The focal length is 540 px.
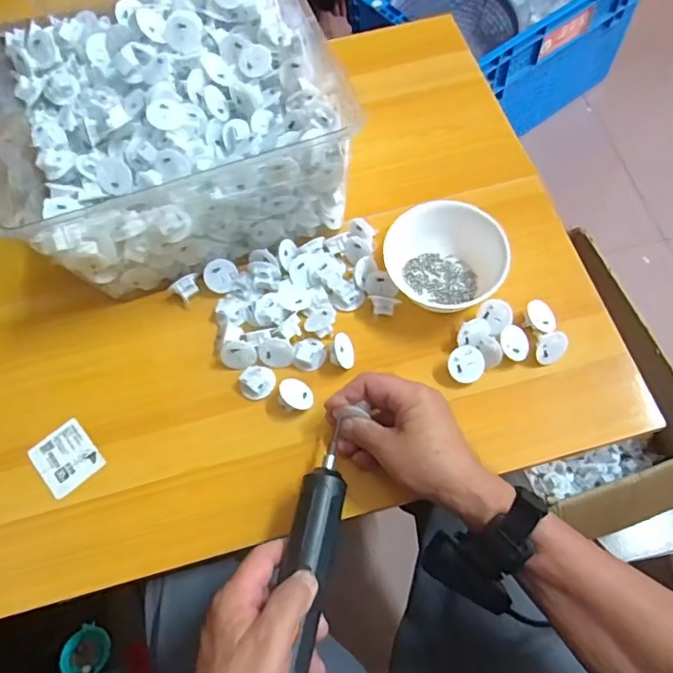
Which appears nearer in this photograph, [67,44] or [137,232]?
[137,232]

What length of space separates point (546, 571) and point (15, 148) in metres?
0.572

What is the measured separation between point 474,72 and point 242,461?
509mm

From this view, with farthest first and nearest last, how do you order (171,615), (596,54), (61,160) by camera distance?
(596,54) → (61,160) → (171,615)

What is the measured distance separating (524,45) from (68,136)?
784 mm

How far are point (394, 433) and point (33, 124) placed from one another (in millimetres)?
437

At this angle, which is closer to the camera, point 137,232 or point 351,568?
point 137,232

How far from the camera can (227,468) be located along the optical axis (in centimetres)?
48.1

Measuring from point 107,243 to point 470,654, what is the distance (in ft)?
1.652

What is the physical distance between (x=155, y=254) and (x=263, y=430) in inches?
7.47

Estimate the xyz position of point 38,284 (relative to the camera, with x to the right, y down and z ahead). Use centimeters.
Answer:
(-29.9, -5.1, 57.4)

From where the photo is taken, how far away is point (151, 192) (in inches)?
19.79

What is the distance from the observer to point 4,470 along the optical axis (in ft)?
1.622

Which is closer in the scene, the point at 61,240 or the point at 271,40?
the point at 61,240

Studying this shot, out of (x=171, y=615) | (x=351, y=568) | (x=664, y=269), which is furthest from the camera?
(x=664, y=269)

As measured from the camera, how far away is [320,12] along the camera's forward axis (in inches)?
52.64

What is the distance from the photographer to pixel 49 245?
0.460 meters

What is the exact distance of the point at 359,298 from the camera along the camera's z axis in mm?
534

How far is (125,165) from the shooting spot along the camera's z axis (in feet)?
1.738

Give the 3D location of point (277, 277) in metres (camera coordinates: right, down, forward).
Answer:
(-0.057, -0.057, 0.542)

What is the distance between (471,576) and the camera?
1.310ft

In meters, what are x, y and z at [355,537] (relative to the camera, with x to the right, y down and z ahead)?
(0.033, 0.342, 0.901)

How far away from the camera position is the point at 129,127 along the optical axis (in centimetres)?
53.3
